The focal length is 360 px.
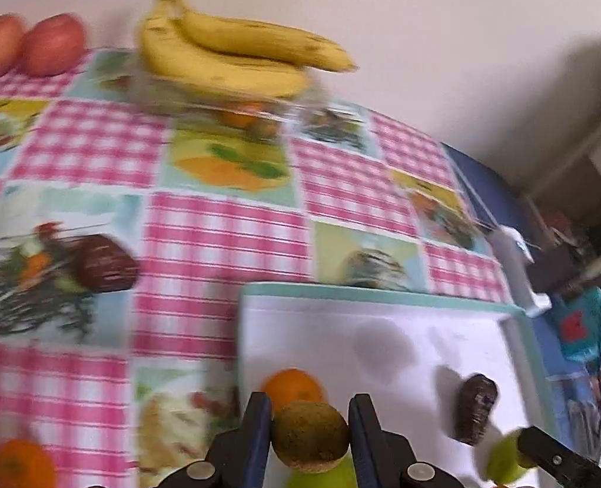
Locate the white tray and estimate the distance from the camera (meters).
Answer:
(394, 317), 0.270 meters

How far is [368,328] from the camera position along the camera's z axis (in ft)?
0.835

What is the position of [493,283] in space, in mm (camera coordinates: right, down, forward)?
(211, 36, 354)

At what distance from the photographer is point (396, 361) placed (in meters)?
0.247

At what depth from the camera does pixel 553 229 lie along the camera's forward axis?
536 millimetres

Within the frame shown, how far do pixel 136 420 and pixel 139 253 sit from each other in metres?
0.106

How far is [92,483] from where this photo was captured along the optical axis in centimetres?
13.0

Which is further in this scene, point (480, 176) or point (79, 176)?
point (480, 176)

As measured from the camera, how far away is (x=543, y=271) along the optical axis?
1.140 ft

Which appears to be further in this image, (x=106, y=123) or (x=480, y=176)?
(x=480, y=176)

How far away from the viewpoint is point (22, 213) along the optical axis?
19.7 centimetres

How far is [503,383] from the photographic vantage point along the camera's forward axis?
282mm

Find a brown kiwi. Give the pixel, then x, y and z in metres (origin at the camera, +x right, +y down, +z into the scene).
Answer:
(309, 431), at (0.003, 0.056, 0.097)

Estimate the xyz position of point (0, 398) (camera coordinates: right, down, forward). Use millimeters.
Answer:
(-165, 74, 132)

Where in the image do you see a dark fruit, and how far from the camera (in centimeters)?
(105, 263), 18.1 centimeters

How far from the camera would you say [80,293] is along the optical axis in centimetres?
18.9

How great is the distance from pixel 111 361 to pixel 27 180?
156 millimetres

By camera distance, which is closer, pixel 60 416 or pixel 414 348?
pixel 60 416

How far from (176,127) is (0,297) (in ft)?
0.678

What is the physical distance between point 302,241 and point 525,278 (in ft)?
0.917
